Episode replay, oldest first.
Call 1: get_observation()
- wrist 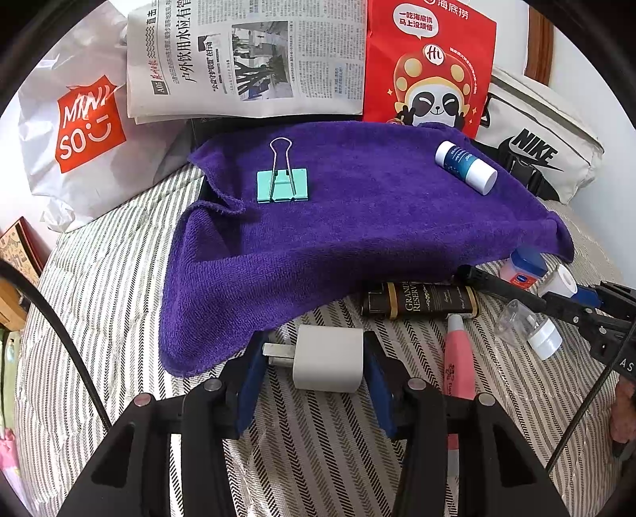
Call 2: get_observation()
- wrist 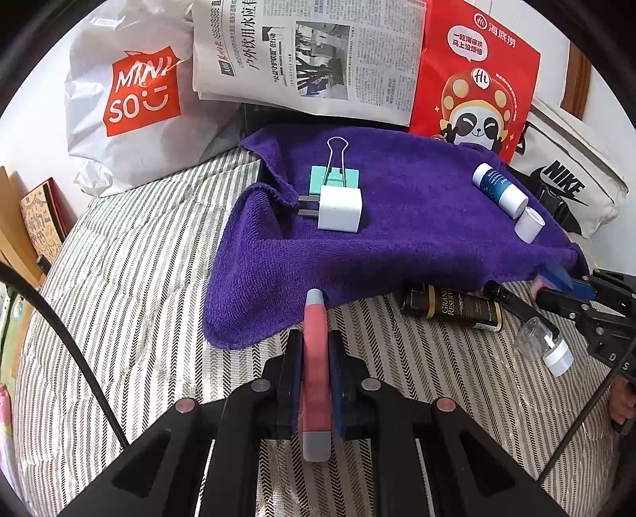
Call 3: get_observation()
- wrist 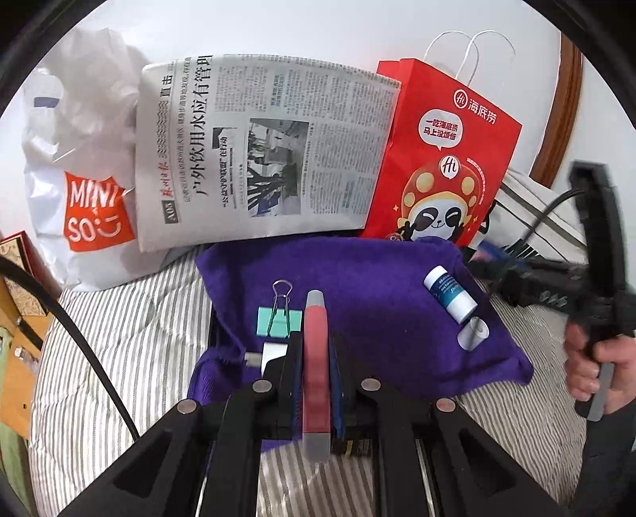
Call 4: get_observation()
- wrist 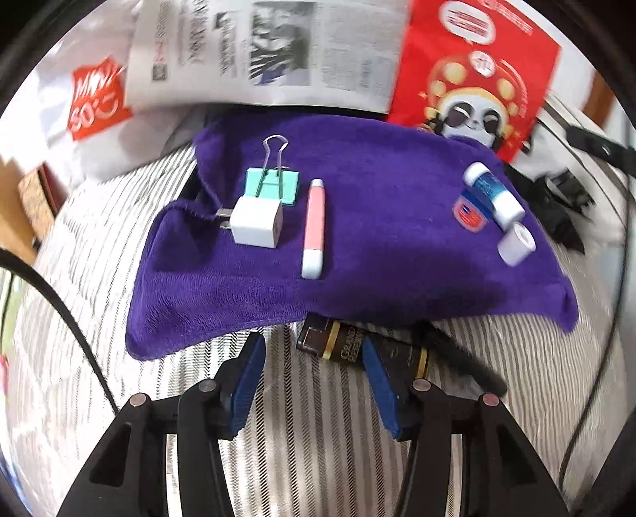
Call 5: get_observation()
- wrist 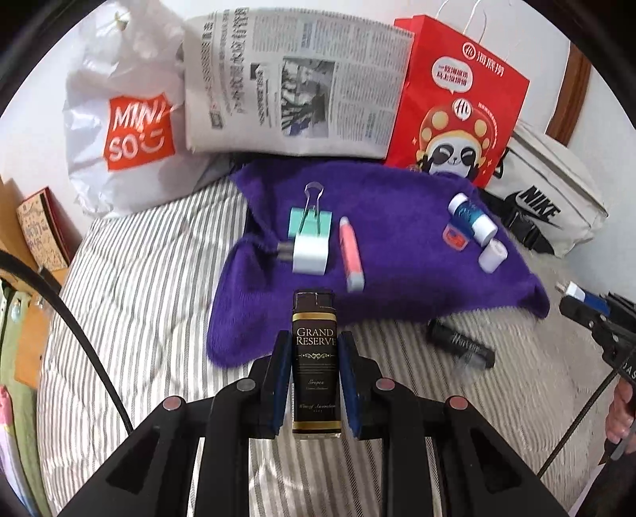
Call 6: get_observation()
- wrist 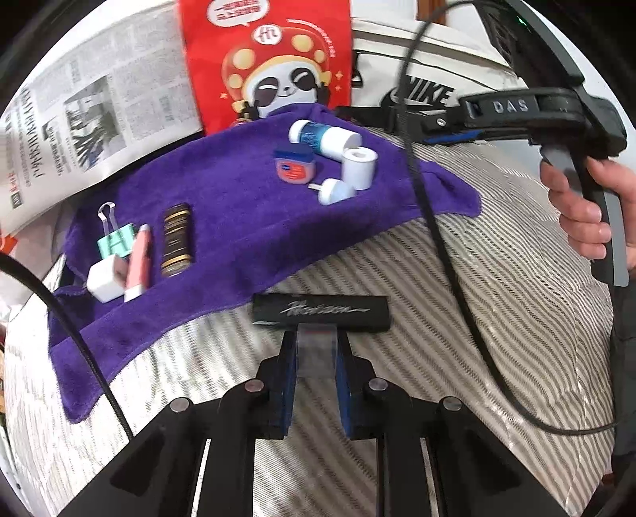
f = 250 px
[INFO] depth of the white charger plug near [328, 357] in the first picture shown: 4 in.
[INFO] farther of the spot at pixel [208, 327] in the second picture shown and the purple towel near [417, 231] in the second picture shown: The purple towel near [417, 231] in the second picture shown.
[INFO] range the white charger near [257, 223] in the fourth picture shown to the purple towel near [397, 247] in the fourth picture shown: 4 in.
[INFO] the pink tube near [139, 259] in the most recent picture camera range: 6 in.
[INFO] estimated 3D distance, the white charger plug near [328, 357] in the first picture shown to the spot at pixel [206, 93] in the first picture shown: 9 in.
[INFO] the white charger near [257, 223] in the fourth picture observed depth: 6 in.
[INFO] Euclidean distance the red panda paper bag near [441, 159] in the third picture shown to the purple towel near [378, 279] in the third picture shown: 7 in.
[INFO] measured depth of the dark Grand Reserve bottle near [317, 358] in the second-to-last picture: 4 in.
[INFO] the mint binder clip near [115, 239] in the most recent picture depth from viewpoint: 6 in.
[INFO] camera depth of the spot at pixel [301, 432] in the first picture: 4 in.
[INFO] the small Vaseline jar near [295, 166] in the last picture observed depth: 8 in.
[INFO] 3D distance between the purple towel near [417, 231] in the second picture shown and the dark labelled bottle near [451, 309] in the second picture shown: 3 in.
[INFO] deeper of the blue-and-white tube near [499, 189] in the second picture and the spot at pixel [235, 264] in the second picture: The blue-and-white tube near [499, 189] in the second picture.
